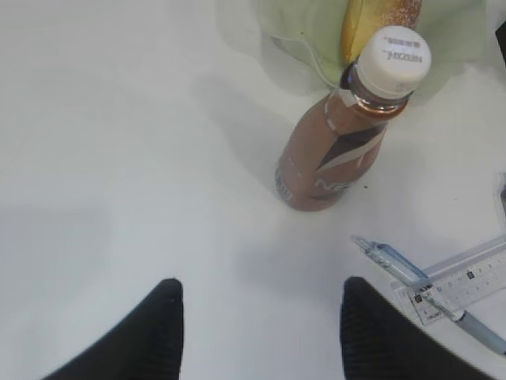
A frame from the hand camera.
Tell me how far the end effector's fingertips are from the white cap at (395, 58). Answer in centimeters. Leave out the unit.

13.9

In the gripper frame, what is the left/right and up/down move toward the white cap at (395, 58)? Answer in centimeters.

right: 6.2, up: 6.0

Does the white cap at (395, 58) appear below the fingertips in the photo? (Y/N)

N

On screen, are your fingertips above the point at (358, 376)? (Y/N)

Y

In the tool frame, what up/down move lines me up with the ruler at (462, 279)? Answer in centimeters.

down: 10.8

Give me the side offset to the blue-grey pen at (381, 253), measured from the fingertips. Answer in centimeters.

right: 9.5

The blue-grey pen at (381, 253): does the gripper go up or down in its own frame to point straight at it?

down

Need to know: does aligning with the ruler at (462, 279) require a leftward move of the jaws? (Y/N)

N

